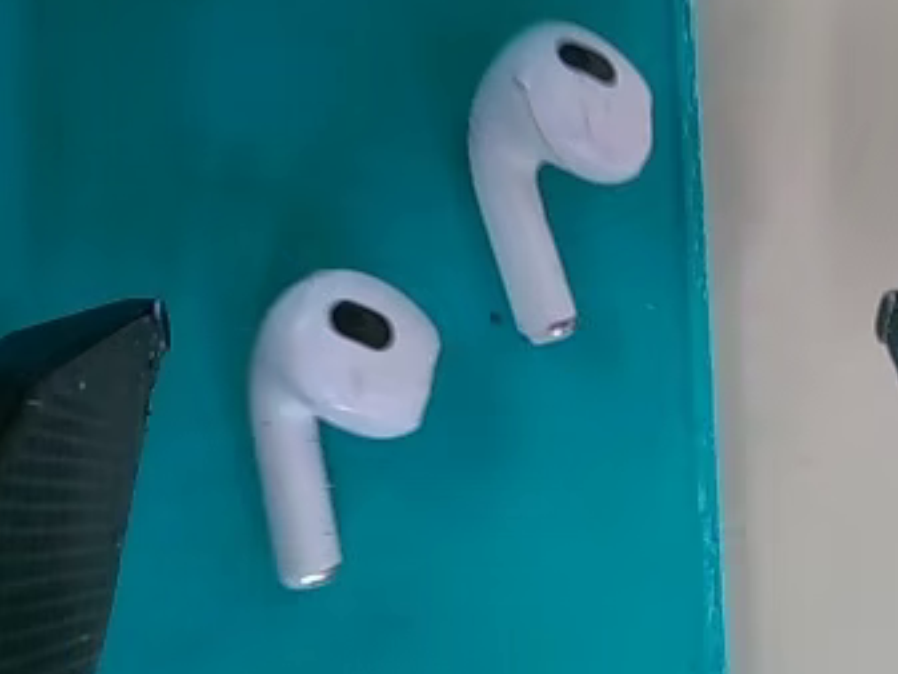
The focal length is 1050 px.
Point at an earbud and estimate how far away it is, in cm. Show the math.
Pixel: (345, 352)
Opposite edges: (289, 584), (366, 276)
Span in pixels = sqrt((366 - 289)^2 + (584 - 276)^2) = 317 px
True span: about 3.8 cm
Depth = focal length * true span / span in pixels = 1050 * 3.8 / 317 = 12.6 cm
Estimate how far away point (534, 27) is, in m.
0.127
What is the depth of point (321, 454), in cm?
12.9
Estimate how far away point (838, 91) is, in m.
0.143
